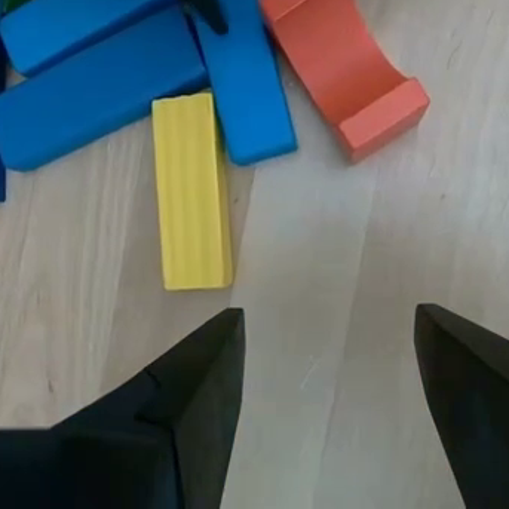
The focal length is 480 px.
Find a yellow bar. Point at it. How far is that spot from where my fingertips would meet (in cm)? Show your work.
Where the fingertips would meet: pixel (325, 326), depth ~ 10.9 cm
Yellow bar: pixel (192, 190), depth ~ 17.9 cm
Forward = object depth - fingertip depth = 17.9 - 10.9 = 7.0 cm
Right of the fingertips ~ -4.3 cm
Down from the fingertips ~ -3.8 cm
Straight-line distance = sqrt(forward**2 + right**2 + down**2) = sqrt(7.0**2 + (-4.3)**2 + (-3.8)**2) = 9.1 cm
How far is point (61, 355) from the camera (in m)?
0.202
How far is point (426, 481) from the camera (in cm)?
18.1
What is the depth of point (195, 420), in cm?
6.9
